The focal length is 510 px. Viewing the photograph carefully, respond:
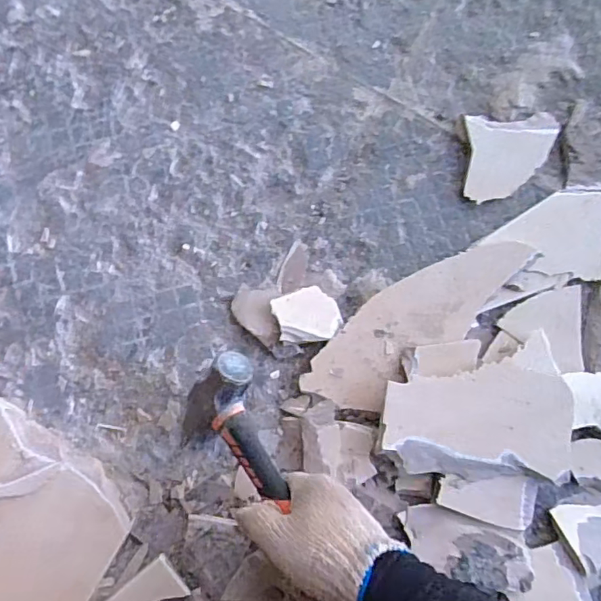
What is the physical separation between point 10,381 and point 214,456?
22.2 centimetres

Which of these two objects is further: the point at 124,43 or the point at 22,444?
the point at 124,43

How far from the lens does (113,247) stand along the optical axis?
551 millimetres

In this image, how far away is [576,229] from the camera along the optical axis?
55.5 cm

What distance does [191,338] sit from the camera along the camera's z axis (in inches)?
21.41

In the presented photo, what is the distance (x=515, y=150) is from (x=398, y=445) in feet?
1.129

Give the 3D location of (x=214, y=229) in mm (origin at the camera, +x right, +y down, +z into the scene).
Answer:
(-94, -78, 561)

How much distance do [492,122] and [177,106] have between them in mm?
350

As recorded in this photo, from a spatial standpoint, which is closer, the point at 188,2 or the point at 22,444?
the point at 22,444

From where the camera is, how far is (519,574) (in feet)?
1.652

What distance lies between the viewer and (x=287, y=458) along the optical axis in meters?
0.532

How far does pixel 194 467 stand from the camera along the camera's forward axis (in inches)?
20.87

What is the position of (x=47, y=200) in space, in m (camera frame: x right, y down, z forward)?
(-0.272, -0.107, 0.551)

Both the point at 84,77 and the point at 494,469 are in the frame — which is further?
the point at 84,77

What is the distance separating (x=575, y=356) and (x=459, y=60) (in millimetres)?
352

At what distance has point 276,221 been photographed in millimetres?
566

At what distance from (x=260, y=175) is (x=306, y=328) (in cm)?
17.8

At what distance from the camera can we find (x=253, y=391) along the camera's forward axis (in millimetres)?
542

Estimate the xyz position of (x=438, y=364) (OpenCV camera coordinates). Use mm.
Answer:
(139, 65, 517)

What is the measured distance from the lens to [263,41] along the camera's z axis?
57.9 cm

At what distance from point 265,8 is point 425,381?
1.467 feet
